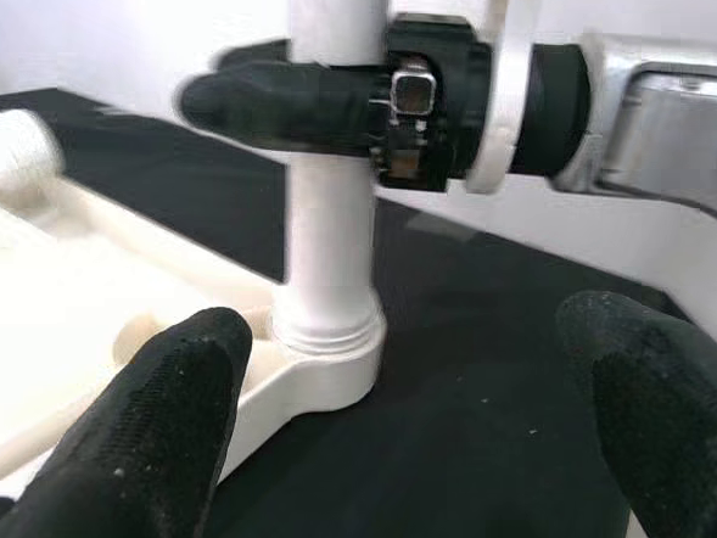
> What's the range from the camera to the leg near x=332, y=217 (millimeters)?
213 mm.
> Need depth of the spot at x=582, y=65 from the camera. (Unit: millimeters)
153 mm.
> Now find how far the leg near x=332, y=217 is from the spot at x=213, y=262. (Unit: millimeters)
119 mm.
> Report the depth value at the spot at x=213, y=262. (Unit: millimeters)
302 mm.
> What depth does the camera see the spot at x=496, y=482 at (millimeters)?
229 mm.
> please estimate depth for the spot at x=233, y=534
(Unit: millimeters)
204 mm.
